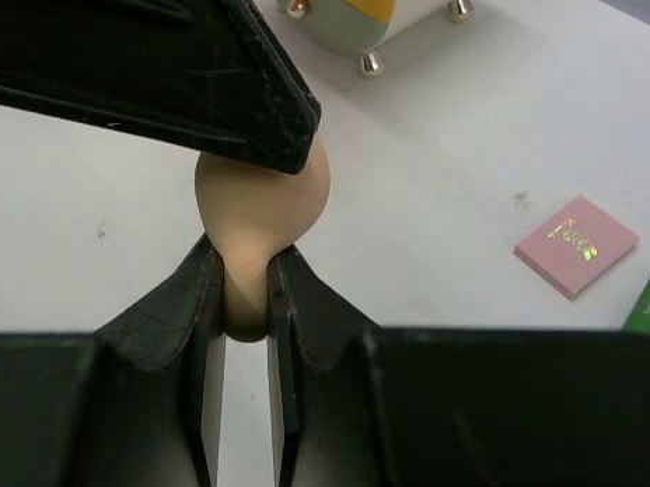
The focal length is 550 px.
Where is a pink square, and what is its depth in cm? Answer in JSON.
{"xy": [576, 246], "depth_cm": 40.5}
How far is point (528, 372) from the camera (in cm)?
3.2
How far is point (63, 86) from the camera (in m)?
0.108
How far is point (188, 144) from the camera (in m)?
0.110
